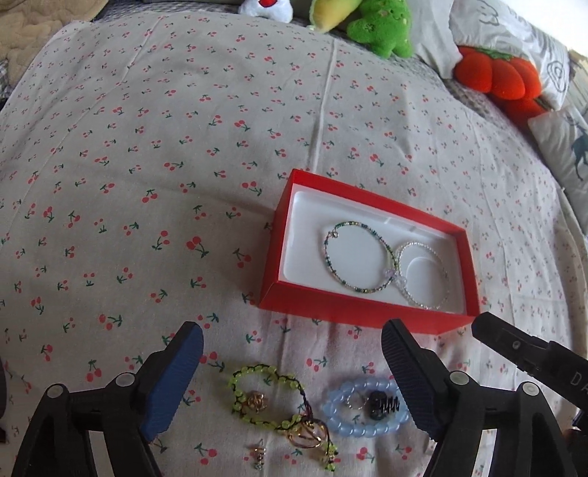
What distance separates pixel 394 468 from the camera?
153 millimetres

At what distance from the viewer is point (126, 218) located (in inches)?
7.62

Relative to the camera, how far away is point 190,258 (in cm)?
19.6

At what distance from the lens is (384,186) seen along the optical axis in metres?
0.29

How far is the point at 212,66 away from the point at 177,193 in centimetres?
22.3

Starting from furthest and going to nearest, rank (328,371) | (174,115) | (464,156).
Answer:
(464,156)
(174,115)
(328,371)

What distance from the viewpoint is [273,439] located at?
155 millimetres

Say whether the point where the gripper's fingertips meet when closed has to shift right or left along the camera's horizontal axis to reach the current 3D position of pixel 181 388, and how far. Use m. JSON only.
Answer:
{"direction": "left", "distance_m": 0.041}

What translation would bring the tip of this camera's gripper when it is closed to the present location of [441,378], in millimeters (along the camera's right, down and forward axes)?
(47, 7, -61)

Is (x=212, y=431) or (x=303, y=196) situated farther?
(x=303, y=196)

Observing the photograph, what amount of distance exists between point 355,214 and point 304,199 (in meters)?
0.04

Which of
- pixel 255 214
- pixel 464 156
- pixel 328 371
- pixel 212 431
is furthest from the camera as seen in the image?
pixel 464 156

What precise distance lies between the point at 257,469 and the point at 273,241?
0.17 metres

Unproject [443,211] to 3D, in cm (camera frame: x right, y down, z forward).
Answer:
(18.6, -4.4, 29.9)

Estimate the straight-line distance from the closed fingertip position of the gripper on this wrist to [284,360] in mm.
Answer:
73

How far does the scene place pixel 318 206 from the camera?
21.0 centimetres

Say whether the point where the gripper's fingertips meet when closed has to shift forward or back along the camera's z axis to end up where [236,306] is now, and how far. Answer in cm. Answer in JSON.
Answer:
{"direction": "forward", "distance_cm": 6.2}

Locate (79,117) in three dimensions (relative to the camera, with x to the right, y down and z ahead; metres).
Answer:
(-0.272, -0.164, 0.232)

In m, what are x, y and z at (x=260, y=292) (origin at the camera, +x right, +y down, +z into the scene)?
(-0.026, 0.035, 0.204)

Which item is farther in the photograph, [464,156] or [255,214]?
[464,156]

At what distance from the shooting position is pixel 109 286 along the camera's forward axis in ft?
0.55

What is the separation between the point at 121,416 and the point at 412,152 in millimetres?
394

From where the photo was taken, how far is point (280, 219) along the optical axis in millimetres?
193

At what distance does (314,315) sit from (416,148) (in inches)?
11.27

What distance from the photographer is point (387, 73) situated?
36.6 cm

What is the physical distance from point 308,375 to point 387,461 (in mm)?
106

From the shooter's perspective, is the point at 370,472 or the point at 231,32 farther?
the point at 231,32
